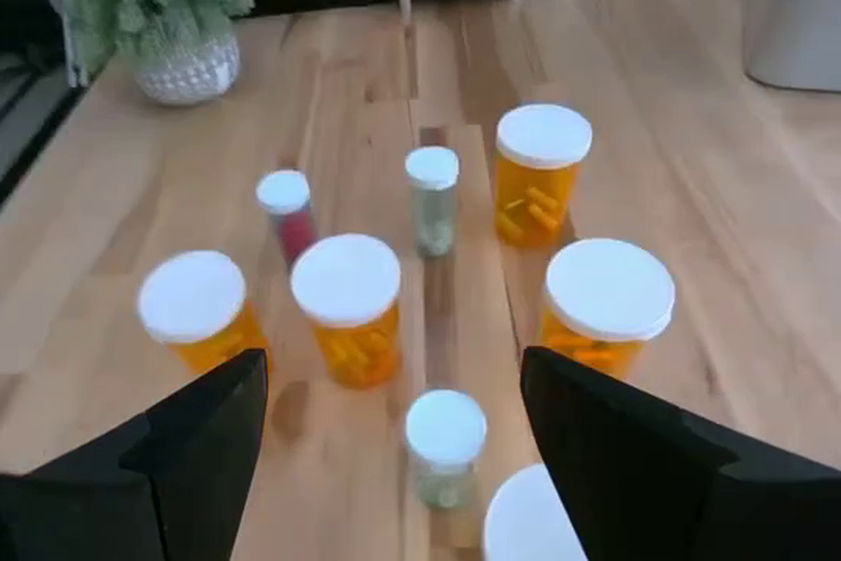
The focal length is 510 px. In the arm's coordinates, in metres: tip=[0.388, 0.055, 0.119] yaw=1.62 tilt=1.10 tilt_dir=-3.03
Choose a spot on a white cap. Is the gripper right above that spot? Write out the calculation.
White cap: at (611, 285)
Where the gripper would land: (424, 537)
Gap right in the picture ≈ 0.077 m
Gap up in the picture ≈ 0.064 m
Picture right, in the arm's axes = (cos(yaw), sin(yaw)) = (cos(1.62), sin(1.62)) = (-0.049, 0.999)
Picture up, in the arm's axes = (-sin(yaw), cos(yaw)) = (-0.999, -0.049)
Move = gap right × picture right + gap up × picture up = 0.077 × (-0.049, 0.999) + 0.064 × (-0.999, -0.049) = (-0.068, 0.074) m
Goal = tip + move = (0.388, 0.055) + (-0.068, 0.074) = (0.320, 0.129) m
Distance to move = √((-0.068)² + 0.074²) = 0.100 m
Lined up (within 0.02 m)? 0.100 ≥ 0.02, so no
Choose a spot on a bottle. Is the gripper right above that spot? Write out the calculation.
Bottle: at (430, 162)
Where the gripper would land: (424, 537)
Gap right in the picture ≈ 0.020 m
Gap up in the picture ≈ 0.154 m
Picture right, in the arm's axes = (cos(yaw), sin(yaw)) = (cos(1.62), sin(1.62)) = (-0.049, 0.999)
Picture up, in the arm's axes = (-sin(yaw), cos(yaw)) = (-0.999, -0.049)
Move = gap right × picture right + gap up × picture up = 0.020 × (-0.049, 0.999) + 0.154 × (-0.999, -0.049) = (-0.155, 0.012) m
Goal = tip + move = (0.388, 0.055) + (-0.155, 0.012) = (0.233, 0.067) m
Distance to move = √((-0.155)² + 0.012²) = 0.155 m
Lined up (within 0.02 m)? 0.155 ≥ 0.02, so no
